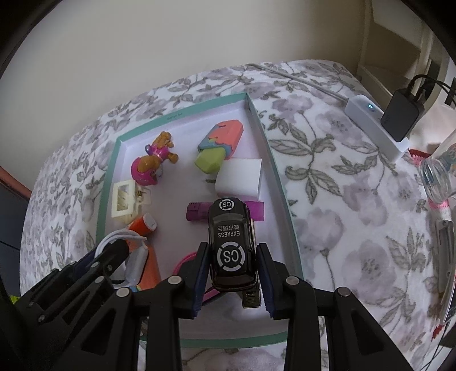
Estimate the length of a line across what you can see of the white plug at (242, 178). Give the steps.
True span: about 4.2 cm
Edges: (216, 177), (260, 180)
Apparent span = sqrt((260 - 216)^2 + (180 - 177)^2) = 44 px
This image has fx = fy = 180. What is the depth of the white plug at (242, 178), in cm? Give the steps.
Depth = focal length * true span / apparent span = 180 * 4.2 / 44 = 17.2 cm
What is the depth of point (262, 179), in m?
0.190
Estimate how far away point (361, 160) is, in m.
0.176
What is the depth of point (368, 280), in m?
0.126
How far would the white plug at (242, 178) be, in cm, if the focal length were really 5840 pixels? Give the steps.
Depth = focal length * true span / apparent span = 5840 * 4.2 / 44 = 557.5 cm
